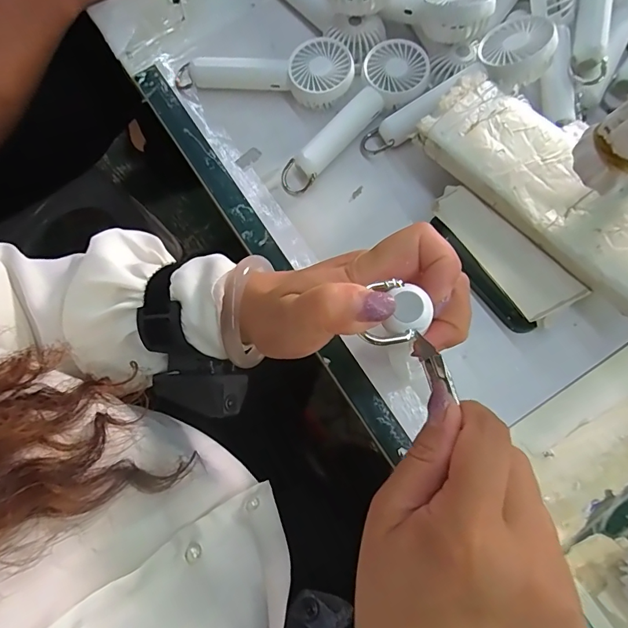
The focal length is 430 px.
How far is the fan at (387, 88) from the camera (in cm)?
37.8
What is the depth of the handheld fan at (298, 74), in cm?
39.4
